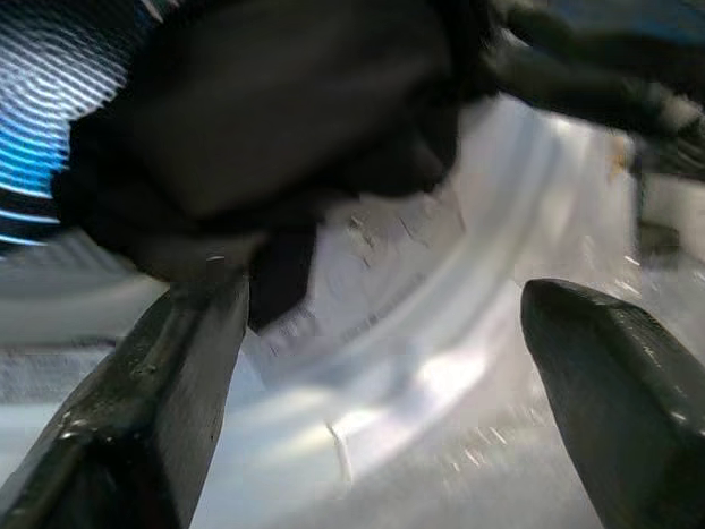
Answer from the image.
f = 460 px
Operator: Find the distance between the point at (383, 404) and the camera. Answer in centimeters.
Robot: That's 22.9 cm.
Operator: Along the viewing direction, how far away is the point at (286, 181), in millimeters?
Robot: Somewhere near 182 mm.
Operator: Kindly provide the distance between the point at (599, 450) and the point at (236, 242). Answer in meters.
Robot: That's roughly 0.149 m.
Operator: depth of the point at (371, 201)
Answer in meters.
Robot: It's roughly 0.247 m from the lens.
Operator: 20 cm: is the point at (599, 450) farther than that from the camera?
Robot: No.
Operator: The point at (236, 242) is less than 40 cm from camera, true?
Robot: Yes.
